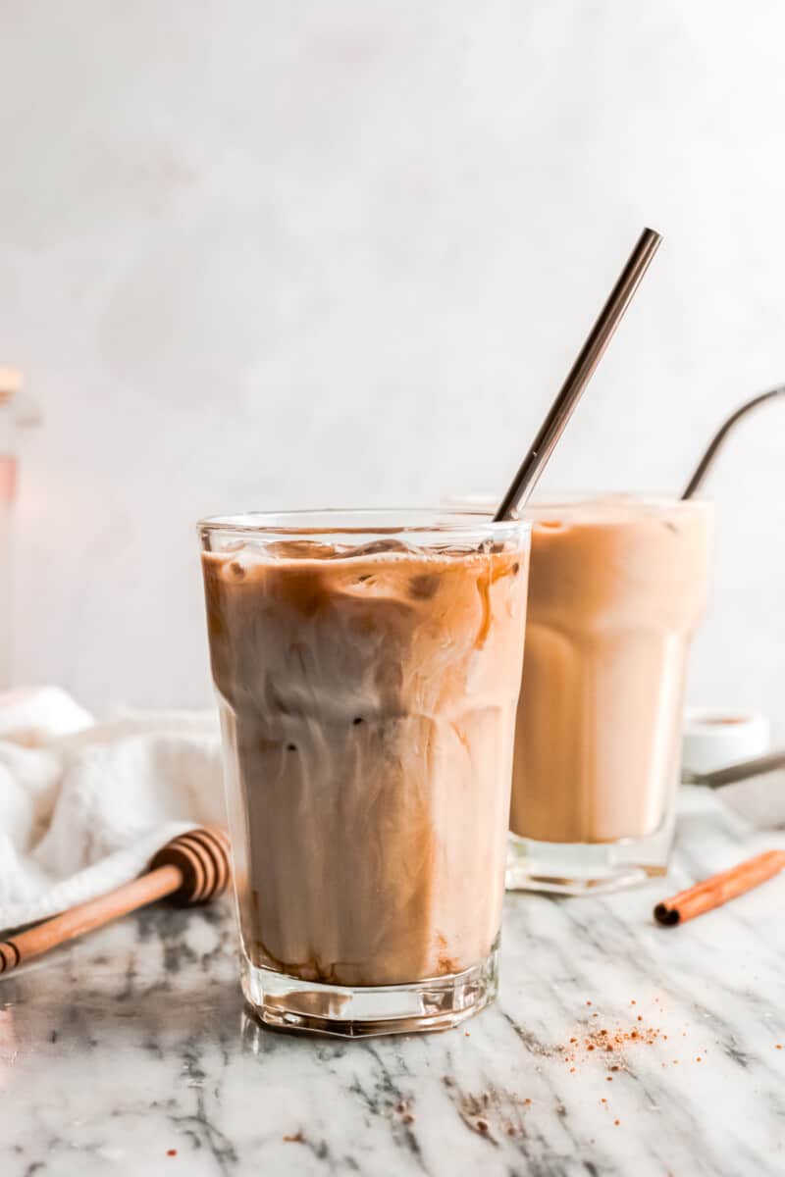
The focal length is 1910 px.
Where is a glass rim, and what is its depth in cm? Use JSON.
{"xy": [366, 522], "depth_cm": 50.6}
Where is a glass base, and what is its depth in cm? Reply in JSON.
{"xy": [369, 1001], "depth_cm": 49.5}
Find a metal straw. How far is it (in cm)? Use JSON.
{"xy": [579, 375], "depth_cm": 50.6}
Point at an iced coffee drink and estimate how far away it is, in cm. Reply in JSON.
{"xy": [366, 755], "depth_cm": 48.8}
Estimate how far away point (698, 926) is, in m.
0.586
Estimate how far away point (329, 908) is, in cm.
49.4
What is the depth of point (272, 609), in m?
0.485
